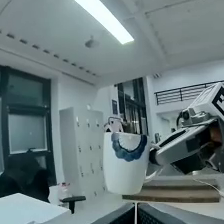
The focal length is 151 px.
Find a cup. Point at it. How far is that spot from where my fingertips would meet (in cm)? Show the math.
Where the fingertips would meet: at (145, 198), depth ≈ 11.0 cm
Cup: at (126, 163), depth ≈ 21.3 cm
Forward = object depth - fingertip depth = 21.3 - 11.0 = 10.3 cm
Right of the fingertips ≈ -2.0 cm
Down from the fingertips ≈ -0.4 cm
Total distance = √(forward² + right² + down²) = √(10.3² + (-2.0)² + (-0.4)²) = 10.5 cm
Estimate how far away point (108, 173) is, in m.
0.22
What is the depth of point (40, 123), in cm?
270.1
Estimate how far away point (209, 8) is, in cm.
173.5
